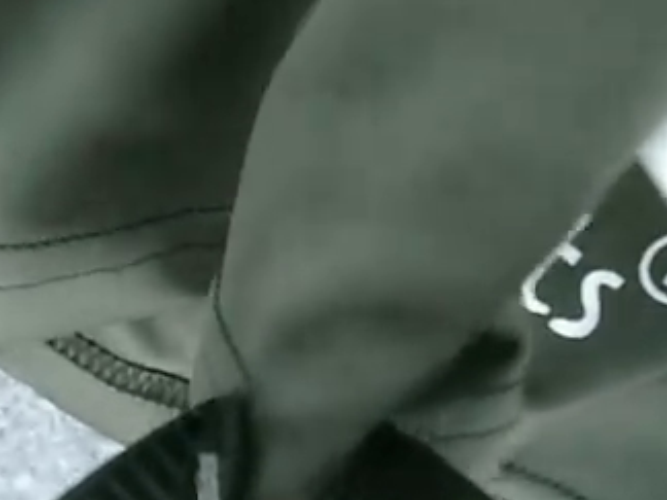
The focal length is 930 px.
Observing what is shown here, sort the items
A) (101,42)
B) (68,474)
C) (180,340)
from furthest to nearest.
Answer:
(68,474) > (180,340) > (101,42)

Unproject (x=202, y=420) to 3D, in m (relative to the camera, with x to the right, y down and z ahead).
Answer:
(-0.017, 0.023, 0.123)

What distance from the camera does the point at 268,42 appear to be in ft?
0.45

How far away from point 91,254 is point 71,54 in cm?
3.1

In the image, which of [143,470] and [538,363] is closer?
[143,470]

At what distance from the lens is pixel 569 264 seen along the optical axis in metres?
0.15

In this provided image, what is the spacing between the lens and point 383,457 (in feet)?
0.39

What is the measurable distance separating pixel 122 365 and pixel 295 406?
49 mm

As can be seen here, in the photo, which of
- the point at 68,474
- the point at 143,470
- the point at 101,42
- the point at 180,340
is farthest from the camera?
the point at 68,474

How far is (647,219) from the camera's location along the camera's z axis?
0.15 meters

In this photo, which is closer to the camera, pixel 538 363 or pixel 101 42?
pixel 101 42

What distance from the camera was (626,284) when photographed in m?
0.15

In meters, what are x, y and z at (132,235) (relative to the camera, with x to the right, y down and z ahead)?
(-0.031, -0.002, 0.144)

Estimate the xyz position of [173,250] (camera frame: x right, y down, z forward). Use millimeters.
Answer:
(-25, 0, 145)

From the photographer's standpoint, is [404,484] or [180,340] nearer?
[404,484]

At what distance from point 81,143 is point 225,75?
0.078 feet

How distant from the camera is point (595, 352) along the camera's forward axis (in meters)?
0.16

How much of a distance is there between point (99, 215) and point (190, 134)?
0.02 meters

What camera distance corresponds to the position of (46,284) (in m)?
0.14

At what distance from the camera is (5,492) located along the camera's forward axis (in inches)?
6.96

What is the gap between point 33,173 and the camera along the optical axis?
0.14 meters

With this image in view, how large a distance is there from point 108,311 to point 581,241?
7.7 centimetres

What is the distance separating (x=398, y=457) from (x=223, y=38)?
0.212 ft
